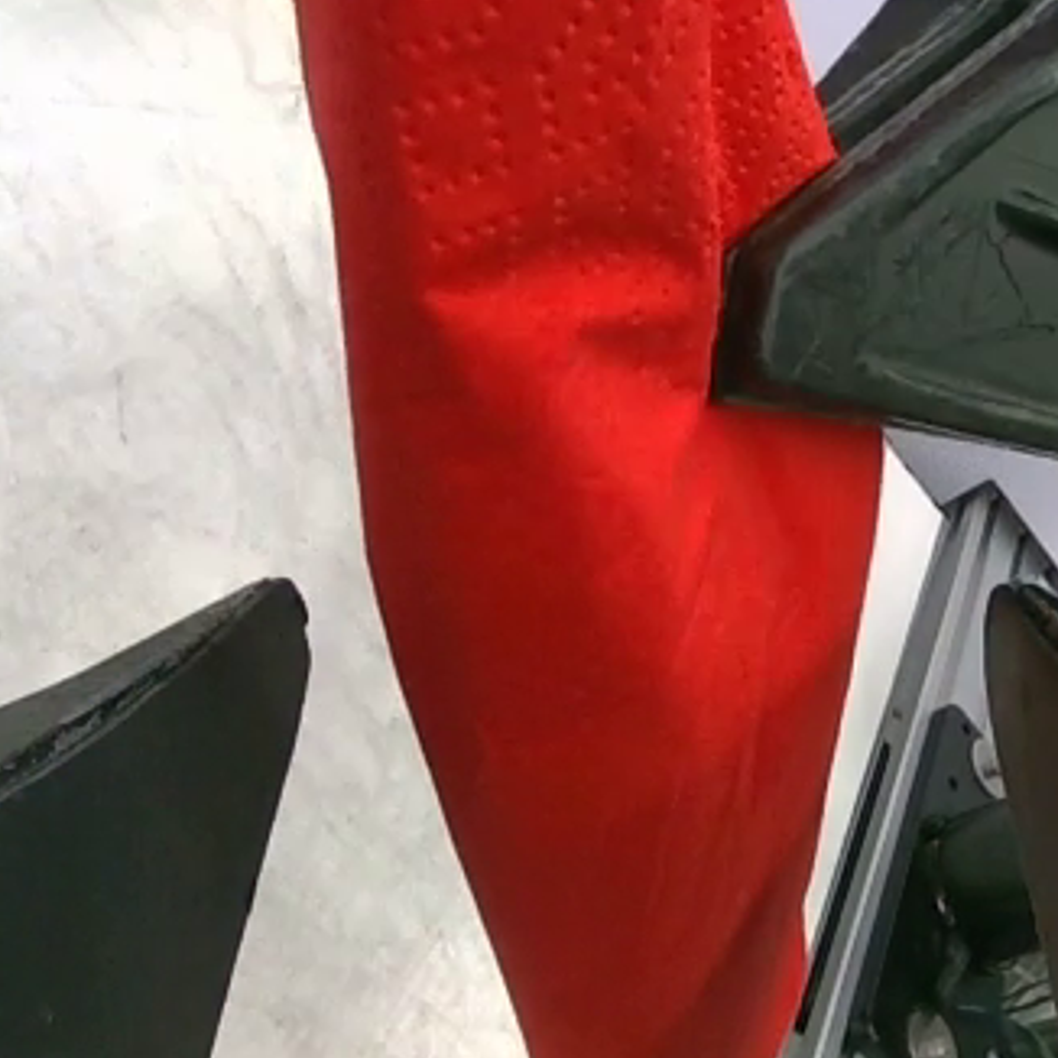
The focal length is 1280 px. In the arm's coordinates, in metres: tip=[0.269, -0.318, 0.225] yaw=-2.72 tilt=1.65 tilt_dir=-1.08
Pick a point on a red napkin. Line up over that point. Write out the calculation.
Red napkin: at (563, 95)
Where the gripper would land: (648, 605)
Offset right in the image ≈ -0.058 m
Offset up in the image ≈ -0.023 m (measured parallel to the ground, though from here the point appears above the landing spot)
Image right, in the arm's axes = (cos(yaw), sin(yaw)) = (cos(-2.72), sin(-2.72)) = (-0.912, -0.409)
Image up, in the arm's axes = (-sin(yaw), cos(yaw)) = (0.409, -0.912)
Move = offset right * image right + offset up * image up = -0.058 * (-0.912, -0.409) + (-0.023) * (0.409, -0.912) = (0.043, 0.045) m
Goal = tip + move = (0.269, -0.318) + (0.043, 0.045) = (0.312, -0.273) m
Distance to move = sqrt(0.043^2 + 0.045^2) = 0.062 m
Lined up before the move (within 0.02 m)? 0.062 >= 0.02, so no
